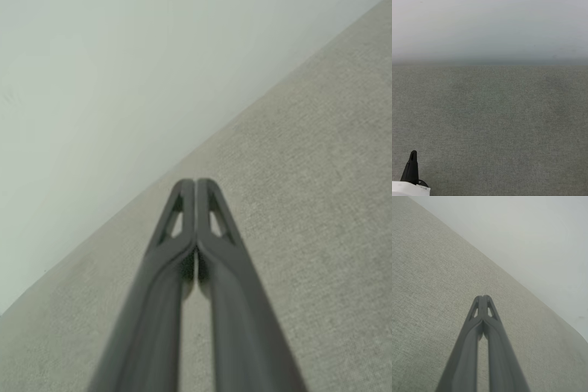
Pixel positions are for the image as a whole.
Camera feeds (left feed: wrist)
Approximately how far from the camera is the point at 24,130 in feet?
2.31

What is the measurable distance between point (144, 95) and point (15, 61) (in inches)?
9.12

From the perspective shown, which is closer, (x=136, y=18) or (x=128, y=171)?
(x=136, y=18)

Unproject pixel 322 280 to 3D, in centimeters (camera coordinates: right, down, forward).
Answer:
(7.4, 4.9, 21.8)

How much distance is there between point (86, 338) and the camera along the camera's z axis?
379 mm

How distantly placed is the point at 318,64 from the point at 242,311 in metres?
0.38

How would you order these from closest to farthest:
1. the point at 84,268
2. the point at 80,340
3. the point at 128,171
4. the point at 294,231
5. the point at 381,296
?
1. the point at 381,296
2. the point at 294,231
3. the point at 80,340
4. the point at 84,268
5. the point at 128,171

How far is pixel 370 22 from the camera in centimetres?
35.9

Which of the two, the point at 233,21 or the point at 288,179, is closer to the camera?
the point at 288,179

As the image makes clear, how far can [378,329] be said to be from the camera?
0.18 meters

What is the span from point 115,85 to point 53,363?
1.457 feet

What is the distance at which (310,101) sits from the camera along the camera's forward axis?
1.130 feet

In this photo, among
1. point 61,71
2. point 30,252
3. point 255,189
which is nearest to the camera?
point 255,189

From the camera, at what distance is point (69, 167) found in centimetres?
74.8

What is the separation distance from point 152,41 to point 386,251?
0.51m

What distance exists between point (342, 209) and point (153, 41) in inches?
18.46

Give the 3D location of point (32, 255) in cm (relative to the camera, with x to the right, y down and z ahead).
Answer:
(-40.7, 14.6, 91.6)

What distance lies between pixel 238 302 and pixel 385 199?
0.18 metres

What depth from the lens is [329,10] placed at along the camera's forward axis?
0.55m

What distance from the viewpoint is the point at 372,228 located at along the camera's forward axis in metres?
0.21

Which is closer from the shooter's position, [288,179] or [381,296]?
[381,296]

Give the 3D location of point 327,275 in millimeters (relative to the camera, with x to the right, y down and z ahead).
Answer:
(76, 46, 218)

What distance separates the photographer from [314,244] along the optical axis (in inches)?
9.33
